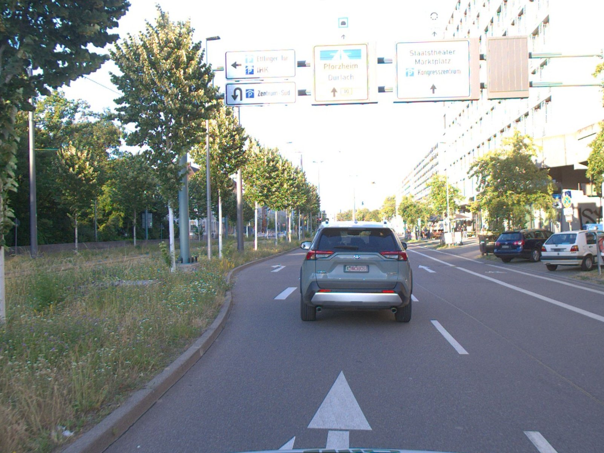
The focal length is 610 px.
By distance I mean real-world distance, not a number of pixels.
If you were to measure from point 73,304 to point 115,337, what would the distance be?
11.3 ft

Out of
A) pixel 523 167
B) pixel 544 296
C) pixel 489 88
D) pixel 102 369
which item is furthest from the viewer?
pixel 523 167

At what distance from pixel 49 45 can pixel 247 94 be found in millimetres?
12636

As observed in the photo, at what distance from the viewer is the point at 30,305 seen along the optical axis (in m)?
10.1

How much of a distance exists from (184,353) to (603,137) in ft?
50.1

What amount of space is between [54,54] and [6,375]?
4262 mm

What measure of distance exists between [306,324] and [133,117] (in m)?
10.2

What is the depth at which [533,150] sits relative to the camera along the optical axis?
108ft

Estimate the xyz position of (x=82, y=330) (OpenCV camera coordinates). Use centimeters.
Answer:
(-247, 112, 694)

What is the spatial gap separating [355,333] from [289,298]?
16.8 feet

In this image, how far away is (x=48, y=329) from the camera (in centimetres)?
670

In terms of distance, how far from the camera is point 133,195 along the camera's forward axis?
157 ft

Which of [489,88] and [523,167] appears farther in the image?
[523,167]

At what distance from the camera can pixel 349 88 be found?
19.9m

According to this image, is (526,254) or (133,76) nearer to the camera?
(133,76)

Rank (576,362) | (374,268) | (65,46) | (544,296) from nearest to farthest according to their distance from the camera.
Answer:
1. (576,362)
2. (65,46)
3. (374,268)
4. (544,296)

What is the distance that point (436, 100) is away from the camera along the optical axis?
19763mm

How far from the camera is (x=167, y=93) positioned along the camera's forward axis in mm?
16928

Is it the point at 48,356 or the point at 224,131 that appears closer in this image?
the point at 48,356

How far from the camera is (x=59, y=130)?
5718cm

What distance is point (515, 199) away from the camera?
3152cm

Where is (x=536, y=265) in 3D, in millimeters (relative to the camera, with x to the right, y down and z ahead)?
(10228, 1617, 26356)

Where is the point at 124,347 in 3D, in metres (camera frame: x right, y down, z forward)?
(-1.87, 1.21, 6.50)
